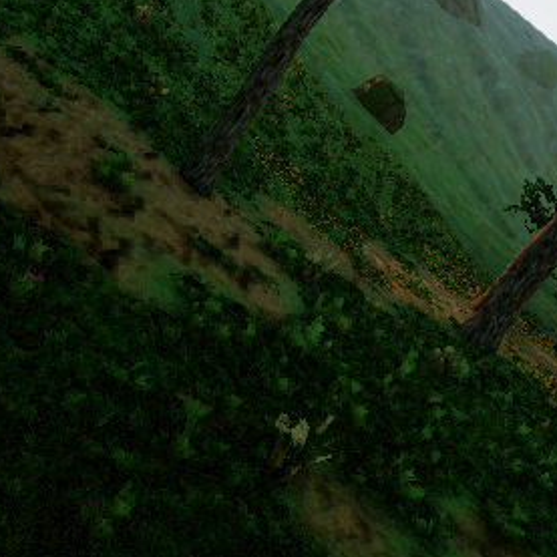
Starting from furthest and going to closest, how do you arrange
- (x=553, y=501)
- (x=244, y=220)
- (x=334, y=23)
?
(x=334, y=23) > (x=244, y=220) > (x=553, y=501)

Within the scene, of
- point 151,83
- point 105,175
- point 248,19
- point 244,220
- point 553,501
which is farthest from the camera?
point 248,19

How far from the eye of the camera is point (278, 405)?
291 inches

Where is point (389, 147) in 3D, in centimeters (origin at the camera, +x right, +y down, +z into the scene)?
(631, -799, 3962)

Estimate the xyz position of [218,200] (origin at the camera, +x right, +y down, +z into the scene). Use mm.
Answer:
(-1498, -1901, 15111)

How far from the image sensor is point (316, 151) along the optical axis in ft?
91.0

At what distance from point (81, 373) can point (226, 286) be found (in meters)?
4.20

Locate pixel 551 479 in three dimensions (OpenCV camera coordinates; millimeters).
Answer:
(4185, 3105, 11522)

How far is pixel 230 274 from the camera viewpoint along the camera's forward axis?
1014 cm

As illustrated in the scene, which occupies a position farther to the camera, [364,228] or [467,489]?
[364,228]

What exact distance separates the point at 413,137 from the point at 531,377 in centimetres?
4198

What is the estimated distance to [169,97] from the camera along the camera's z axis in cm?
1884

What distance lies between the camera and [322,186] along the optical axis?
25151 millimetres

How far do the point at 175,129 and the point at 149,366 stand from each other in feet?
40.2

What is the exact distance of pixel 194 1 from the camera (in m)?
26.5

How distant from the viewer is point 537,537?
900cm

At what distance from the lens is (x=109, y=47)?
1805 cm

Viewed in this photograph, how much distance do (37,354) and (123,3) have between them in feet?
64.9

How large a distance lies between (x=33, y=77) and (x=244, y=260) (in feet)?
18.8

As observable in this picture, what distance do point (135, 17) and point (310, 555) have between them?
2005cm

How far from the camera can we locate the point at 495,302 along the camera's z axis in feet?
64.6

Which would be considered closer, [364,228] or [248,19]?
[364,228]

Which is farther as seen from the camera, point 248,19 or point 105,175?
point 248,19
